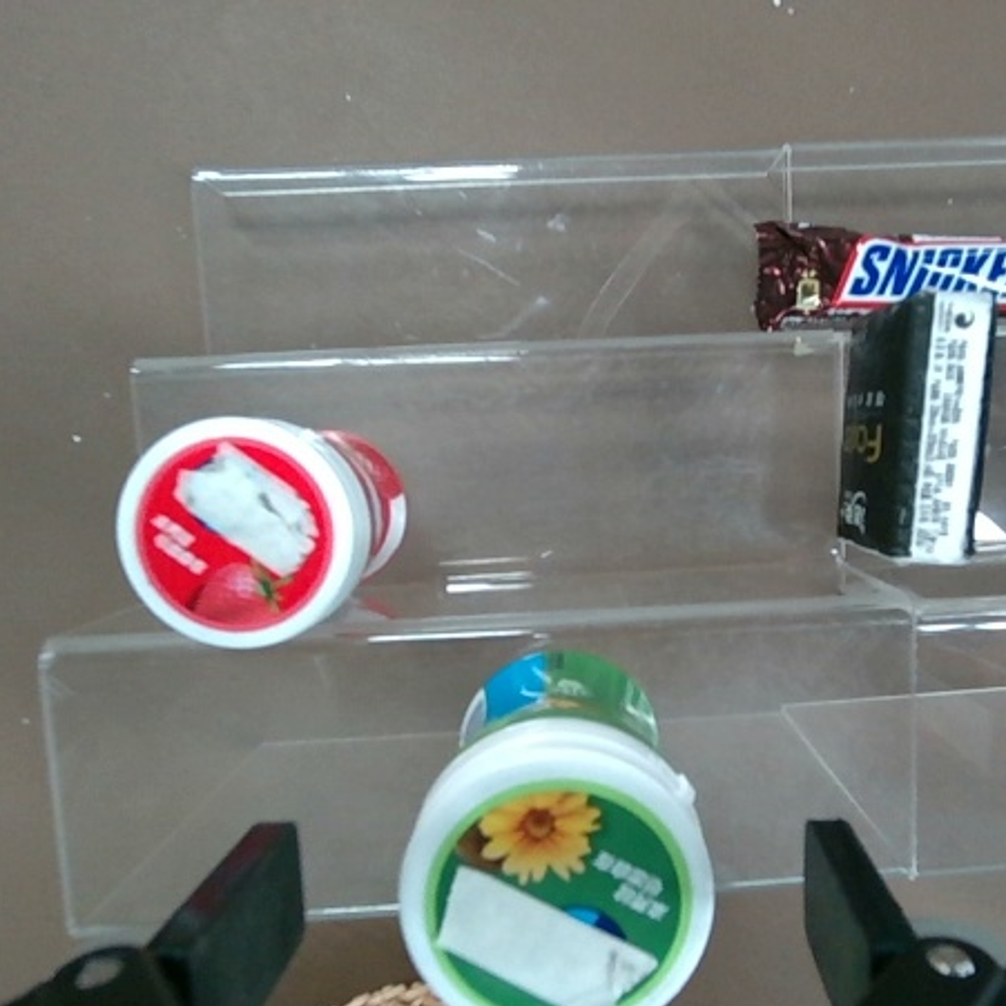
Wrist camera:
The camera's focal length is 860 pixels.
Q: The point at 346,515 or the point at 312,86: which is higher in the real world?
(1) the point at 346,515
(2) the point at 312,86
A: (1)
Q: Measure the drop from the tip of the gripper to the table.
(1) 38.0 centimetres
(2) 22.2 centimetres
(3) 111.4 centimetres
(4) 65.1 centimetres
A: (2)
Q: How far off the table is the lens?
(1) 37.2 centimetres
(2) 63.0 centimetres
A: (1)
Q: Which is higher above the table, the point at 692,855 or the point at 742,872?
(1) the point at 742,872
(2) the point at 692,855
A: (2)
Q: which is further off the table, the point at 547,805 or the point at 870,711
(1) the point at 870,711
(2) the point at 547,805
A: (2)
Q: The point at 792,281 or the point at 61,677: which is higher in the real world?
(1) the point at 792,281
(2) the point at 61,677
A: (2)
